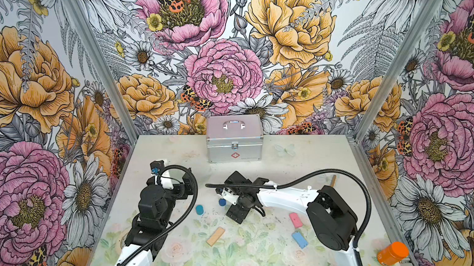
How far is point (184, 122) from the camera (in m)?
1.198
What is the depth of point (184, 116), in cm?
116.1
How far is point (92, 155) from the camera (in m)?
0.905
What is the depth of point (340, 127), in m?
1.244
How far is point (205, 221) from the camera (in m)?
0.928
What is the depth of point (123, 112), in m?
1.108
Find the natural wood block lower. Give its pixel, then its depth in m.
(213, 238), 0.876 m
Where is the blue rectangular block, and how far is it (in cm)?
(303, 244), 85.6 cm
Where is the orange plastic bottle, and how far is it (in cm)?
(393, 253), 76.7 cm
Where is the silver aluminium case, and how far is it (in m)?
(233, 139), 1.035 m
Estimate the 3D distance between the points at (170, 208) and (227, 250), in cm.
32.6
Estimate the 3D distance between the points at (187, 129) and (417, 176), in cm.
103.1
